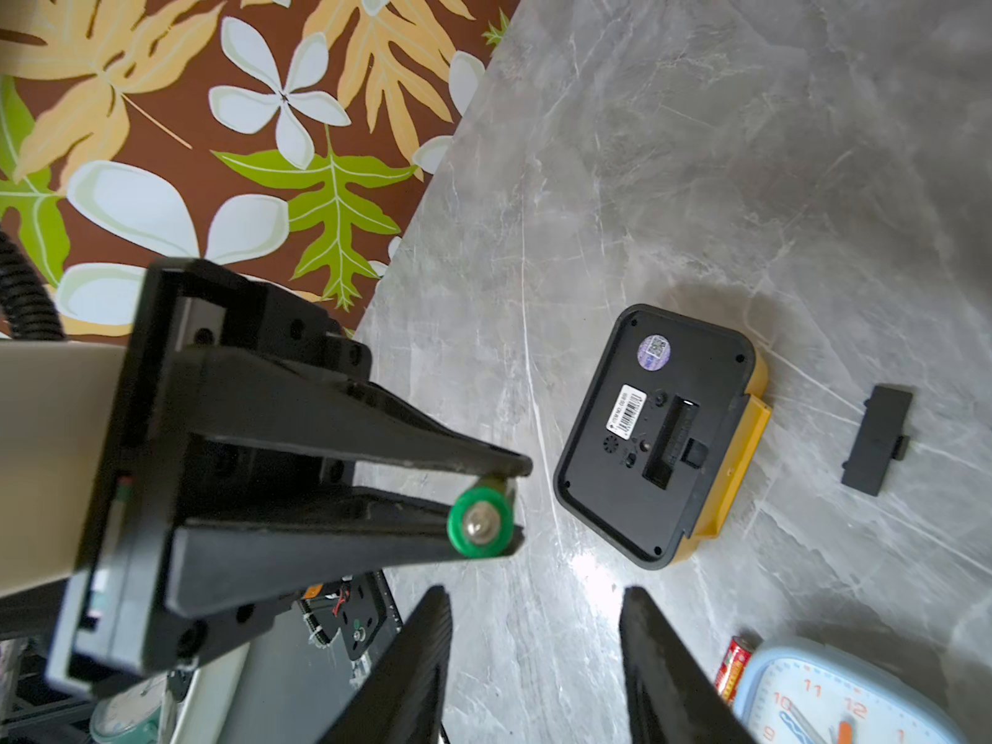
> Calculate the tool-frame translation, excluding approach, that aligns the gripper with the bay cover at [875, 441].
18.7 centimetres right / 4.6 centimetres down
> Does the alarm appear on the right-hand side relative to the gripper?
yes
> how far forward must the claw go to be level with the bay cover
12.7 centimetres
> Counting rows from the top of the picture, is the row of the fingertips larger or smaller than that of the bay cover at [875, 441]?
larger
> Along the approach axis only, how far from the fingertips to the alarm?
16.7 centimetres
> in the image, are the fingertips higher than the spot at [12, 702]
yes
